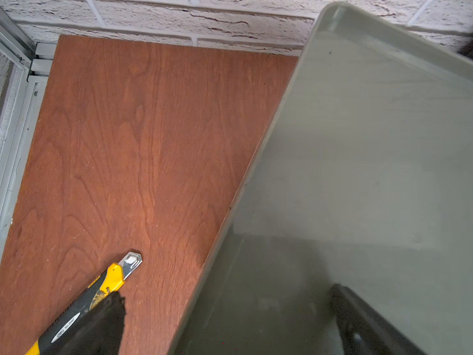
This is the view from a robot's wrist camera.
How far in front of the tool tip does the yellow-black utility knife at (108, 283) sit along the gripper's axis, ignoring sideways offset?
0.120 m
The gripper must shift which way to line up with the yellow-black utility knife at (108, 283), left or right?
left
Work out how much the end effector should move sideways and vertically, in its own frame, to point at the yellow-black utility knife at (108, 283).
0.152 m left; 0.148 m down
